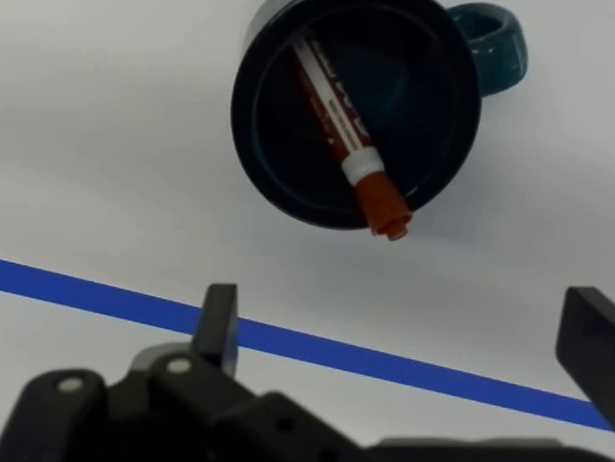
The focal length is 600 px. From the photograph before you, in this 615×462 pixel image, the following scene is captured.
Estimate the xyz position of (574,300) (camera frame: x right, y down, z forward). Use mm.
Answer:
(68, 18, 157)

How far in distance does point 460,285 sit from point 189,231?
181 mm

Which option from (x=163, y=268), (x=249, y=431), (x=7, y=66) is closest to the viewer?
(x=249, y=431)

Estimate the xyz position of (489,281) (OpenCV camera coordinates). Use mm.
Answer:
(121, 34, 406)

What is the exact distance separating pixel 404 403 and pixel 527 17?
27.9 cm

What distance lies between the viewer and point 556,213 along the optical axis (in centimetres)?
38.4

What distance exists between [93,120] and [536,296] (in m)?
0.305

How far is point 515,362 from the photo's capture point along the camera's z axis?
1.460 ft

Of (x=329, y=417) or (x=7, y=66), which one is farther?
(x=329, y=417)

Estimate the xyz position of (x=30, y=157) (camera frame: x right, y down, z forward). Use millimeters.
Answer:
(-156, -41, 334)

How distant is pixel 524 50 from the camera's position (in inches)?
10.19

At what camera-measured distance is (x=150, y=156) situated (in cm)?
34.0

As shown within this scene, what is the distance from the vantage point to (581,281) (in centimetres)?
41.2

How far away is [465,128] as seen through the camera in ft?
0.826

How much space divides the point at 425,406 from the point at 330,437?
395mm

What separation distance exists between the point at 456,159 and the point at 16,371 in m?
0.329

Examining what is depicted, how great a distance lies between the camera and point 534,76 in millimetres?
338

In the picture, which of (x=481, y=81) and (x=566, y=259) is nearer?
(x=481, y=81)

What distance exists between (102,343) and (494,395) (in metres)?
0.290

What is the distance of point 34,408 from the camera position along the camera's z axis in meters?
0.099

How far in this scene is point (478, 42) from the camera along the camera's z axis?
252 mm

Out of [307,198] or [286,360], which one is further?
[286,360]

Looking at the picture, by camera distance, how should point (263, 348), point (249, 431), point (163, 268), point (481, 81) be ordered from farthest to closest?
1. point (263, 348)
2. point (163, 268)
3. point (481, 81)
4. point (249, 431)
